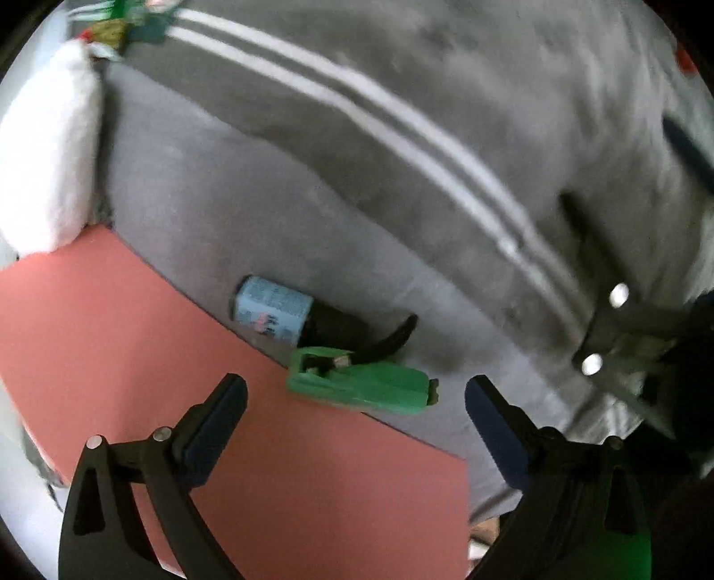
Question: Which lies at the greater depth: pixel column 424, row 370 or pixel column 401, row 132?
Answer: pixel column 424, row 370

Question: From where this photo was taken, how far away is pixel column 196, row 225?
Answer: roughly 5.5 in

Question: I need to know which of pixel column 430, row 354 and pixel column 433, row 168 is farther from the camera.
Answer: pixel column 430, row 354

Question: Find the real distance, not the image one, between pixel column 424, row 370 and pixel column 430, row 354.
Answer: roughly 0.5 in

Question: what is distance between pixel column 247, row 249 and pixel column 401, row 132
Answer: roughly 3.9 in

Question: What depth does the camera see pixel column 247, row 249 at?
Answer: roughly 5.6 in

